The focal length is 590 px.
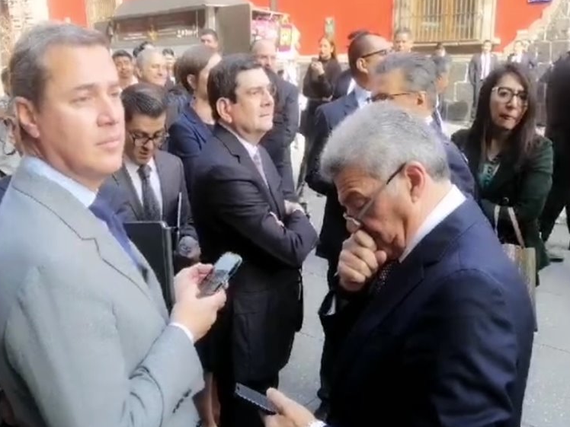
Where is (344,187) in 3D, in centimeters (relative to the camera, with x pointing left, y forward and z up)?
(-12, 120, 5)

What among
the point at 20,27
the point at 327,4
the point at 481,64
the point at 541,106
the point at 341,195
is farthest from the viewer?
the point at 327,4

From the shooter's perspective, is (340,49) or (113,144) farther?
(340,49)

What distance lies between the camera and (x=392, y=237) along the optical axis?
1186 mm

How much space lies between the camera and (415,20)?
39.5 ft

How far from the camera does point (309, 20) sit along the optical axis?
12425 mm

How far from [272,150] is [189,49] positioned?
1.08 m

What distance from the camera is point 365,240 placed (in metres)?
1.23

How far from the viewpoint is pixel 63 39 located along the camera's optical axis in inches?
37.8

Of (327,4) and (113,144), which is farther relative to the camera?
(327,4)

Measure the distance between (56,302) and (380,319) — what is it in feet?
1.87

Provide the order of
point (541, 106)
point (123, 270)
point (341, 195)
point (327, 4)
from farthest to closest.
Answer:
1. point (327, 4)
2. point (541, 106)
3. point (341, 195)
4. point (123, 270)

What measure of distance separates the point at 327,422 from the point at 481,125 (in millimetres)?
1913

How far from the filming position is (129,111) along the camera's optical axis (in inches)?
80.6

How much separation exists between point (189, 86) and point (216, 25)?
6239 millimetres

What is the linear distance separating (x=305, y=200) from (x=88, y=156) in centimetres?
500

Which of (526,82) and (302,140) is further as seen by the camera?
(302,140)

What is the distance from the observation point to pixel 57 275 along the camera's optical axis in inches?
34.1

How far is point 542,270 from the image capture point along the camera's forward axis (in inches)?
166

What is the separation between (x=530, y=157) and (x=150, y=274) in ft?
6.55

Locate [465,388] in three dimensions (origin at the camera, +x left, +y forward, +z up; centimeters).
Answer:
(-29, 98, -29)

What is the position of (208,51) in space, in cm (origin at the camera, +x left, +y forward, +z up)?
(43, 328, 91)

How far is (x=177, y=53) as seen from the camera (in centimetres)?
799
